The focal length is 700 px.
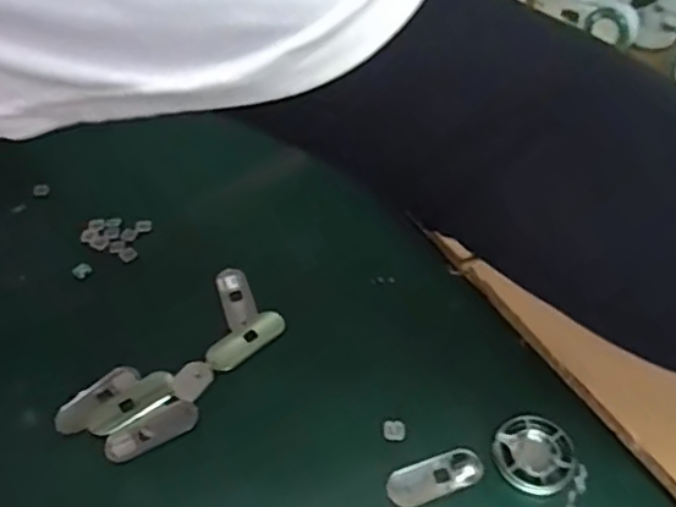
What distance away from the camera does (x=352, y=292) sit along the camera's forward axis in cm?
44.6

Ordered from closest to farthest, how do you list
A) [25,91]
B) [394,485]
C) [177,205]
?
[25,91], [394,485], [177,205]

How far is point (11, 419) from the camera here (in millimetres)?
390

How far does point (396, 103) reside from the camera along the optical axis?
215mm

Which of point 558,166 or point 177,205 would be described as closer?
point 558,166

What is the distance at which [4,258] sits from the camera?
1.524 ft

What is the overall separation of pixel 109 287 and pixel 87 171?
103 mm

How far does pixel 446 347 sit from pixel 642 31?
0.346 metres

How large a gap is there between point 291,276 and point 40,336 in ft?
0.509

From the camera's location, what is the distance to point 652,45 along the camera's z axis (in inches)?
22.99

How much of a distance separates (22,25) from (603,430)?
1.094 ft

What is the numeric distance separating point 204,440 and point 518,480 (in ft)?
0.541

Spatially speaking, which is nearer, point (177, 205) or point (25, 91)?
point (25, 91)

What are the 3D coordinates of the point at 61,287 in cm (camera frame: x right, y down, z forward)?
(-17.6, 2.2, 44.5)

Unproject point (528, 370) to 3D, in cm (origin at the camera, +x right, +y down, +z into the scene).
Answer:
(10.9, 6.7, 40.8)

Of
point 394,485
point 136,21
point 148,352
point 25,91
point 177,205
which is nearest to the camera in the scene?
point 136,21

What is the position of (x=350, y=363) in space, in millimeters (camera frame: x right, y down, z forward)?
(7, 65, 420)

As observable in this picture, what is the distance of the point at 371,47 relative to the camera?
19.7cm

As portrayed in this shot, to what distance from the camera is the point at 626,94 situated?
23.0 cm

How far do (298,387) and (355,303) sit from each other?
2.61 inches

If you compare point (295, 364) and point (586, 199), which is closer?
point (586, 199)

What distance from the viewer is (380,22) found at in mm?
195

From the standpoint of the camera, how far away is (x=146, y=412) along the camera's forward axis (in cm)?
38.9
